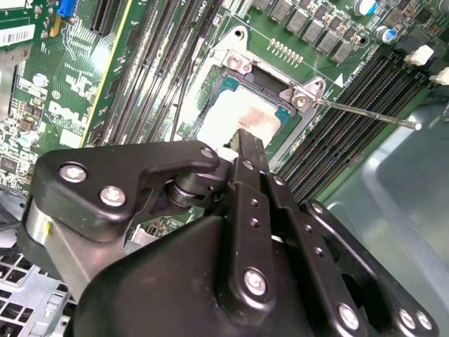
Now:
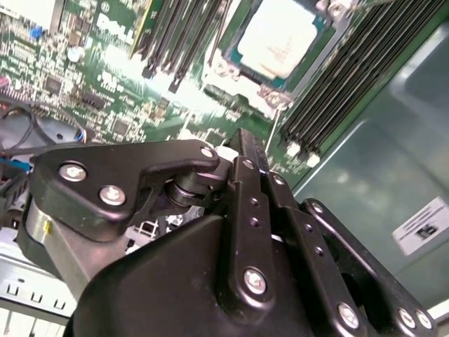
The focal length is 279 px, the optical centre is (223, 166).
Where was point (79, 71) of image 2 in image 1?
[35, 152]
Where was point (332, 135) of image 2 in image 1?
hidden
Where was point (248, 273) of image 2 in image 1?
on the gripper
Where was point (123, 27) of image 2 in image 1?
[76, 114]
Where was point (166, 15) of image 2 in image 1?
[121, 102]
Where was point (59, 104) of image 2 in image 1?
[17, 182]
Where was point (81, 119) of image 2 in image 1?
hidden
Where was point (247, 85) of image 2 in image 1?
hidden
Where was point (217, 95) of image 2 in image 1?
hidden
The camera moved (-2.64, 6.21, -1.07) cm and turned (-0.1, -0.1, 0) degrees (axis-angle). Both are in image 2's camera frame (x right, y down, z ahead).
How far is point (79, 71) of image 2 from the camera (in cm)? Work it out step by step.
In image 1: (35, 152)
Lens distortion: small
Without the rotation = (35, 152) rotated by (0.1, 0.1, 0) degrees = (36, 152)
Shift in y = 152 − 71 = 81 px
Pixels from centre = 152 − 166 = -14 px
Depth = (focal length × move down − pixels from centre × move ahead) / shift = (279 × 6.21 − (-14) × (-1.07)) / 81 = (1732.59 − 14.98) / 81 = 1717.61 / 81 = 21.2 cm
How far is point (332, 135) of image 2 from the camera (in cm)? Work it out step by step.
In image 1: hidden, so can't triangulate
Estimated depth ≈ 23.1 cm
